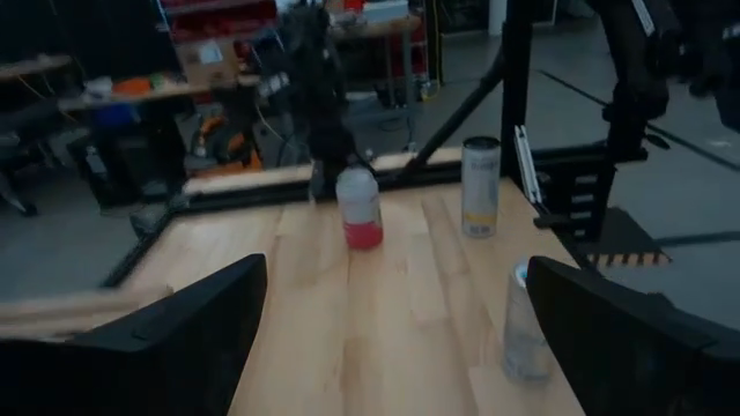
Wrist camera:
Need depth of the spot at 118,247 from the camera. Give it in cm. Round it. 237 cm or so.
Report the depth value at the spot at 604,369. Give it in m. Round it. It's roughly 0.08 m from the lens.
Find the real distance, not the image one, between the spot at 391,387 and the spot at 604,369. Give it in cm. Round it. Roughly 37 cm.
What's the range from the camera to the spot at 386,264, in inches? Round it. Somewhere near 23 in.
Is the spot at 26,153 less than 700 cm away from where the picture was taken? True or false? true
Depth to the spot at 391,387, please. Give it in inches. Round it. It's 16 in away.
